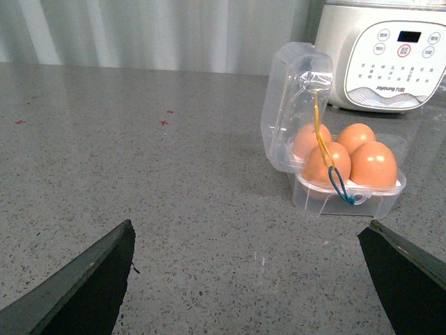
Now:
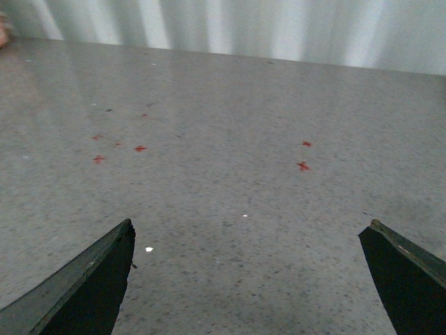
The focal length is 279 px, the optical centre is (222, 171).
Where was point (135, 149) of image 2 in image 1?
[14, 122]
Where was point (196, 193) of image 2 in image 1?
[69, 142]
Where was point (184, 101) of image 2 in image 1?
[68, 93]
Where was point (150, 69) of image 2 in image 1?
[38, 75]
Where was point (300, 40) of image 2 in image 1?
[175, 52]
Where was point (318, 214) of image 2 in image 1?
[169, 145]
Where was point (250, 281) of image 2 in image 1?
[105, 181]
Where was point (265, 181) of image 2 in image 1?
[131, 132]
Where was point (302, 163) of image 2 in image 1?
[164, 122]
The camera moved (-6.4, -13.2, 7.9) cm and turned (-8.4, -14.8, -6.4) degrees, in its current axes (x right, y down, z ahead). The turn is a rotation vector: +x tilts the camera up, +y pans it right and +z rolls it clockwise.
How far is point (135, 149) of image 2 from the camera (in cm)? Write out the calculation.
Match in image 1: (14, 122)
Lens distortion: small
Corrected for the turn = (14, 122) rotated by (8.4, 14.8, 6.4) degrees = (112, 71)
Parallax in y = 71 - 149 = -78 px
Pixels from centre = 71 - 171 = -100 px
Depth = (focal length × move down - pixels from centre × move ahead) / parallax = (279 × (-13.2) - (-100) × 7.9) / (-78) = (-3682.8 - (-790)) / (-78) = -2892.8 / (-78) = 37.1 cm
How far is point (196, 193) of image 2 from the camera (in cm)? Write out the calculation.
Match in image 1: (69, 142)
Lens distortion: small
Corrected for the turn = (69, 142) rotated by (8.4, 14.8, 6.4) degrees = (156, 92)
Parallax in y = 92 - 193 = -101 px
Pixels from centre = 92 - 171 = -79 px
Depth = (focal length × move down - pixels from centre × move ahead) / parallax = (279 × (-13.2) - (-79) × 7.9) / (-101) = (-3682.8 - (-624.1)) / (-101) = -3058.7 / (-101) = 30.3 cm
